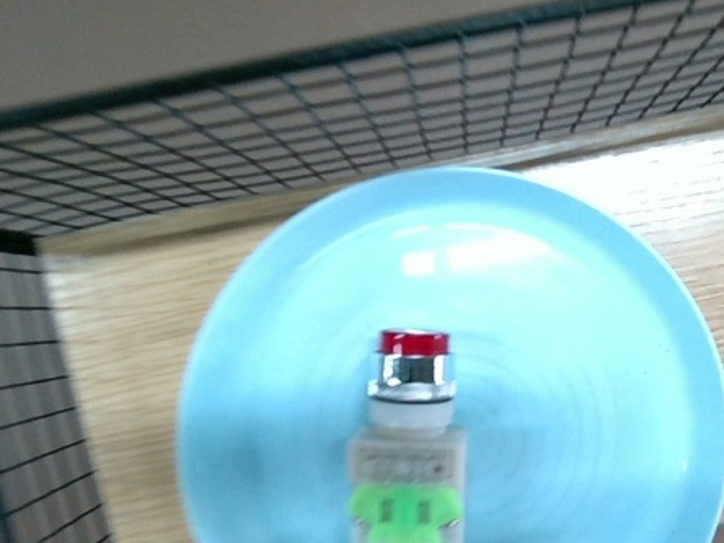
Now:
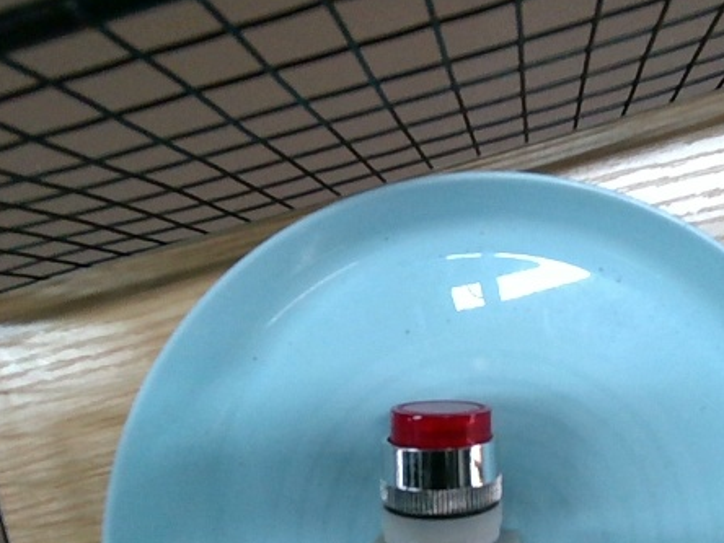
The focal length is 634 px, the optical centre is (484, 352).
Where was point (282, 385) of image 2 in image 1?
[313, 312]
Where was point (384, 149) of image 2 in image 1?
[405, 145]
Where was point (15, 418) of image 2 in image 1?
[91, 328]
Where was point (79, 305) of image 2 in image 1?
[147, 243]
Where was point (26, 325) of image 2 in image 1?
[104, 255]
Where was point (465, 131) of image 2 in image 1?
[463, 137]
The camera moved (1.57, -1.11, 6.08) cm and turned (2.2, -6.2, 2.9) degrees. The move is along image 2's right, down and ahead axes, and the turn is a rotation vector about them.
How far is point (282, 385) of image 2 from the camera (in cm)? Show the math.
Same point in image 1: (313, 312)
Lens distortion: small
Without the rotation = (313, 312) rotated by (-2.2, 6.2, -2.9) degrees = (384, 344)
Disparity in x = 384 - 282 = 102 px
Pixels from centre = 384 - 484 = -100 px
Depth = (focal length · move right - pixels from centre · move ahead) / disparity = (634 · 1.57 - (-100) · 6.08) / 102 = (995.38 - (-608)) / 102 = 1603.38 / 102 = 15.7 cm
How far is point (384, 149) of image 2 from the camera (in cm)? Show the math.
Same point in image 1: (405, 145)
Lens distortion: small
Without the rotation = (405, 145) rotated by (-2.2, 6.2, -2.9) degrees = (465, 176)
Disparity in x = 465 - 384 = 81 px
Pixels from centre = 465 - 484 = -19 px
Depth = (focal length · move right - pixels from centre · move ahead) / disparity = (634 · 1.57 - (-19) · 6.08) / 81 = (995.38 - (-115.52)) / 81 = 1110.9 / 81 = 13.7 cm
